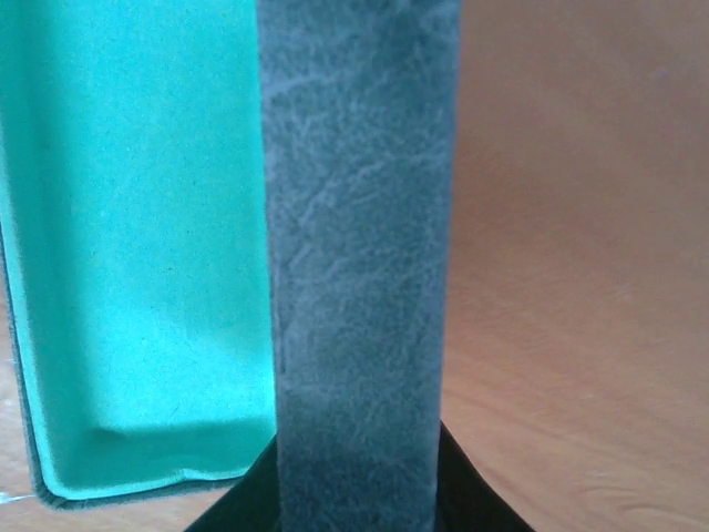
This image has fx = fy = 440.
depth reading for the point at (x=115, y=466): 0.109 m.
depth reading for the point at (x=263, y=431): 0.123 m.
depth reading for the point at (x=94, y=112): 0.104 m.
